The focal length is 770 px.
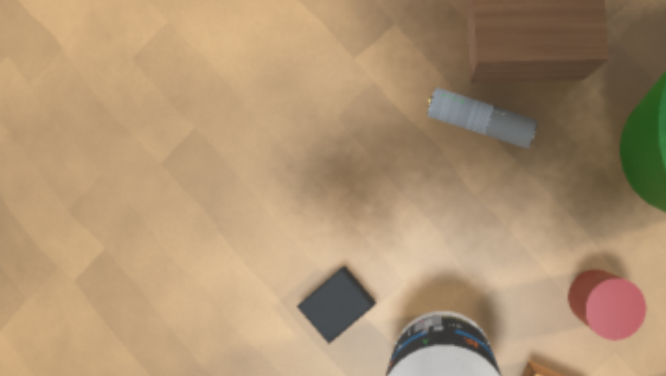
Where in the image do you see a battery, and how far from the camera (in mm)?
(481,117), 347 mm

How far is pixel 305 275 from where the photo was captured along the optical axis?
1.216 ft

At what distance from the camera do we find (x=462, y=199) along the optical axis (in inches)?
14.22

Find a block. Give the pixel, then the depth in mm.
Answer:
(336,304), 353 mm

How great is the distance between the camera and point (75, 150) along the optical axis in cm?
38.9

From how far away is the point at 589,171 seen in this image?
1.158 ft

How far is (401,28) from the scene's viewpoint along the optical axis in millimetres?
367

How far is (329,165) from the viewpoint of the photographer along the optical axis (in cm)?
37.0

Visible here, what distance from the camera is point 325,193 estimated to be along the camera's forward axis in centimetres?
37.0

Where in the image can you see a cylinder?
(607, 304)

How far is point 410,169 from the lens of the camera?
1.197 feet
